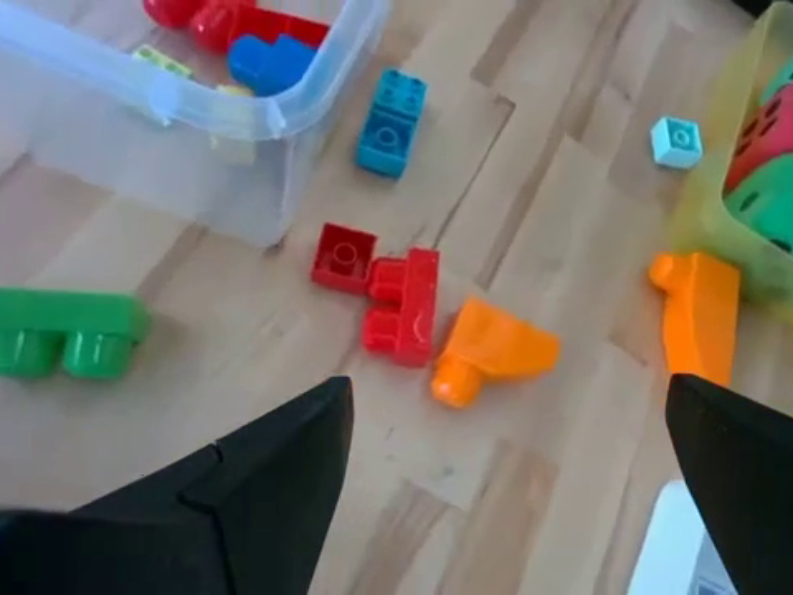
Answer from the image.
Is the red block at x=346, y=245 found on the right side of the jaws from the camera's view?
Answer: No
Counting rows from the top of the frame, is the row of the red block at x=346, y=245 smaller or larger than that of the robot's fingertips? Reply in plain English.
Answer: The row number is smaller for the red block at x=346, y=245.
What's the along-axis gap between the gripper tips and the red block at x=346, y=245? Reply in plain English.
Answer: Still 0.207 metres.
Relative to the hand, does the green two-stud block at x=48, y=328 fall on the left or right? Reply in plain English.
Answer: Pretty sure it's left.
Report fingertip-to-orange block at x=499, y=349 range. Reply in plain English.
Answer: Approximately 0.197 metres.
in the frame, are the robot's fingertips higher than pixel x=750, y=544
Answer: Yes.
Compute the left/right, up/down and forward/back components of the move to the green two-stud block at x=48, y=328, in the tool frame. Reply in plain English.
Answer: Shift 0.204 metres to the left, 0.040 metres down and 0.130 metres forward.
